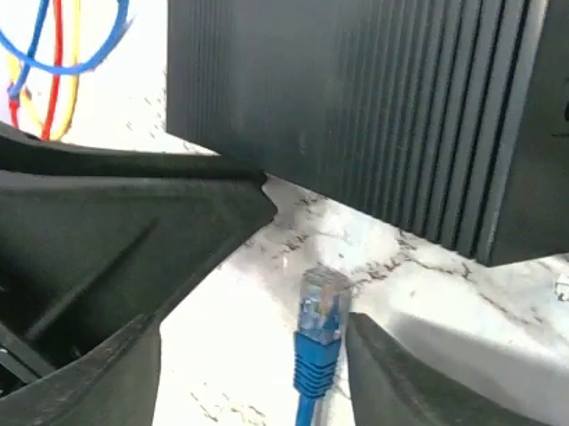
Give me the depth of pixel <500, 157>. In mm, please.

The camera is 91 millimeters from pixel <500, 157>.

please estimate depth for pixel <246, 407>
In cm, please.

Depth: 23.1 centimeters.

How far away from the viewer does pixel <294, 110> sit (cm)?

Depth: 13.7 centimeters.

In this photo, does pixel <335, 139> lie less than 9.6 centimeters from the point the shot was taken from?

no

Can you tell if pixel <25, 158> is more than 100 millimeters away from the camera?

yes

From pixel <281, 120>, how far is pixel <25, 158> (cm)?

The distance is about 9.2 centimeters.

